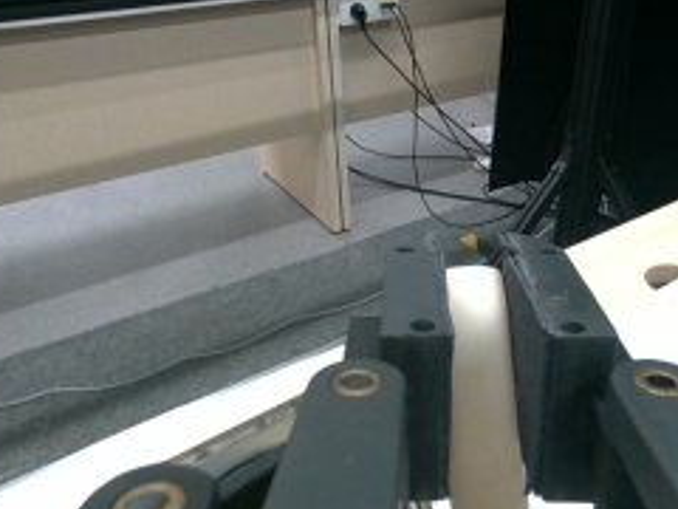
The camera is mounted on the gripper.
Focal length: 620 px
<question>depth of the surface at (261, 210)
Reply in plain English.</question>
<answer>That's 203 cm.</answer>
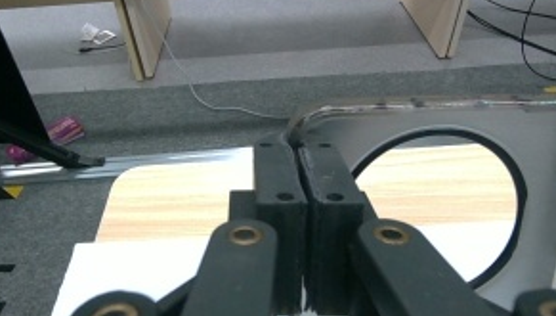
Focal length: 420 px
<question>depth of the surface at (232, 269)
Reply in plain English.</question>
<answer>That's 6 cm.</answer>
